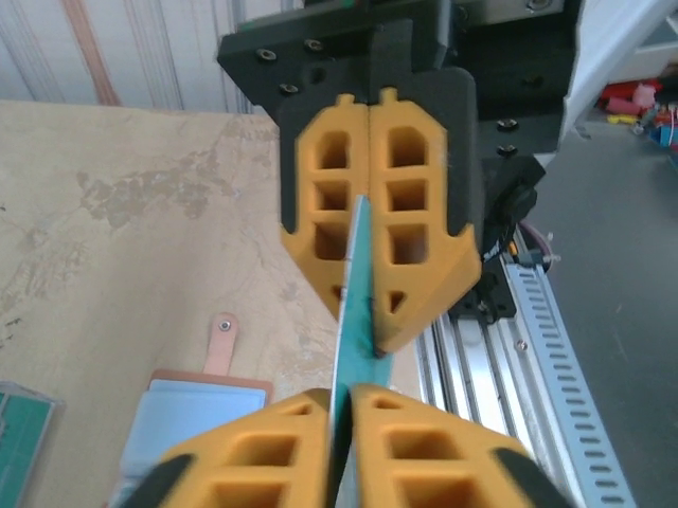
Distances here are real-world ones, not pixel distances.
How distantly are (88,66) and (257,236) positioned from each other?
0.433m

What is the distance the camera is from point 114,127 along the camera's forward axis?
22.66 inches

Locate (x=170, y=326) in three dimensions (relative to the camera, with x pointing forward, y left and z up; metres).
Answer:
(0.388, 0.155, -0.071)

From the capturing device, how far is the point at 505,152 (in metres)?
0.151

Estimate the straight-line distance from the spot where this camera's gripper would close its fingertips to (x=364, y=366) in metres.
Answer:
0.011

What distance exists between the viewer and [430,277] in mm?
101

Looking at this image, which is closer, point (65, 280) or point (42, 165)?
point (65, 280)

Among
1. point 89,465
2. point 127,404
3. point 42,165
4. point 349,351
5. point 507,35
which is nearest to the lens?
point 349,351

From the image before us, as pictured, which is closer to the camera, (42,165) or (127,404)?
(127,404)

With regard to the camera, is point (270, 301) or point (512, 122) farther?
point (270, 301)

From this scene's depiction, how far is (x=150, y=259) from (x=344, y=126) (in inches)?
15.16

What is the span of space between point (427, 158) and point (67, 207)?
0.496 meters

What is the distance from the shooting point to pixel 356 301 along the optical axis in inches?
3.79

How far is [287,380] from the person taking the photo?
0.364 m

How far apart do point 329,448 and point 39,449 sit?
0.350 m

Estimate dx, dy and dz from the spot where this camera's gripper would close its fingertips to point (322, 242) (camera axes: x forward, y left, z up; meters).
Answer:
(0.022, 0.004, 0.037)

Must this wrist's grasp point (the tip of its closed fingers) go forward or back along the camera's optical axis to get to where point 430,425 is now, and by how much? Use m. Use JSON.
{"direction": "back", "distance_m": 0.023}

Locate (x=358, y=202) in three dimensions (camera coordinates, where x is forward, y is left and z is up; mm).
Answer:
(100, -6, 12)

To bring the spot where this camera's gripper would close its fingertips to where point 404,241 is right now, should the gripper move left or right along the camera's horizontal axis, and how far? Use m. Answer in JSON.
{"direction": "right", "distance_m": 0.018}

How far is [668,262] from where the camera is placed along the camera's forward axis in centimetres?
49.5

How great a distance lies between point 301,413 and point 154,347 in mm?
338

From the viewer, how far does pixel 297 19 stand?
0.119 metres

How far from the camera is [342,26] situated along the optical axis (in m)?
0.111

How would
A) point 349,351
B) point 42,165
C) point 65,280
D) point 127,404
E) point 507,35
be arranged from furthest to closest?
point 42,165
point 65,280
point 127,404
point 507,35
point 349,351

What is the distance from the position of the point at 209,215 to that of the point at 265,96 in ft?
1.207

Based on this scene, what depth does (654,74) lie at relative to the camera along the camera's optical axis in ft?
2.296

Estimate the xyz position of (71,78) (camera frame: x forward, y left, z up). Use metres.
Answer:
(0.649, 0.418, 0.274)
